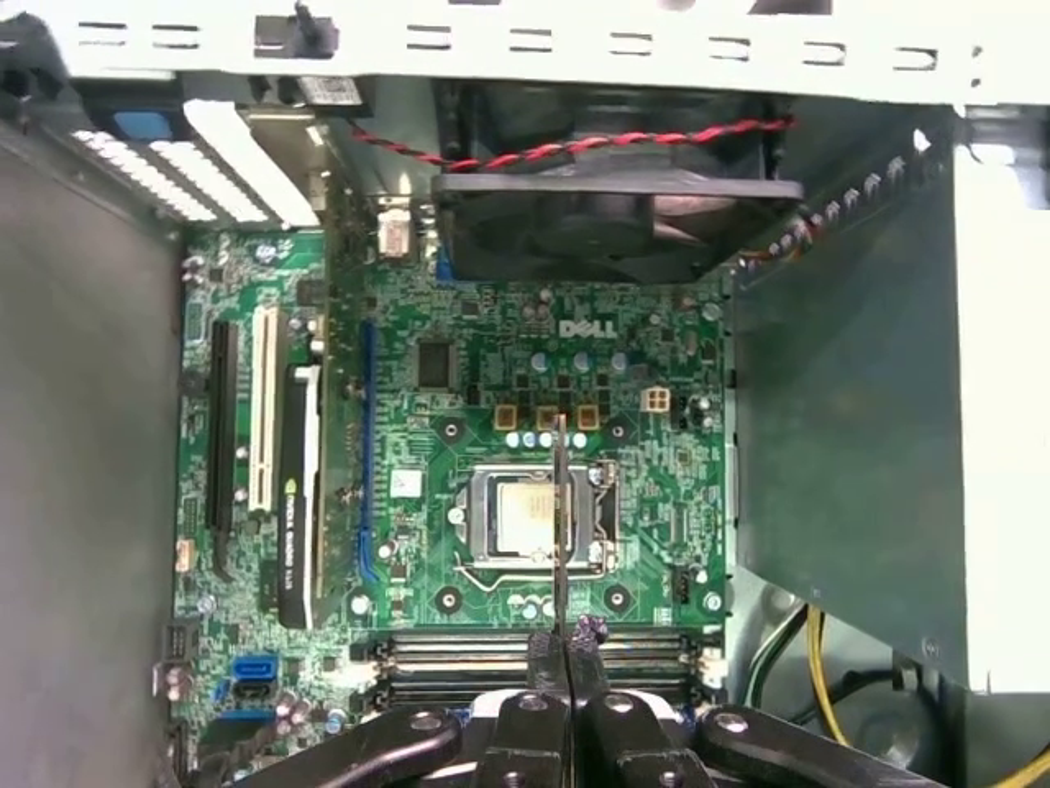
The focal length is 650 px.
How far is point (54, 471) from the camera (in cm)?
21.1
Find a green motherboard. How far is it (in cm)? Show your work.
Pixel: (432, 381)
Opposite edges: (179, 483), (722, 483)
Size in the image = 722 - 179 = 543 px
True size ≈ 24.3 cm
Depth = focal length · true size / size in the image = 650 · 24.3 / 543 = 29.1 cm
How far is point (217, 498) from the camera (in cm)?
27.7
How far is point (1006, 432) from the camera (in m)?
0.158
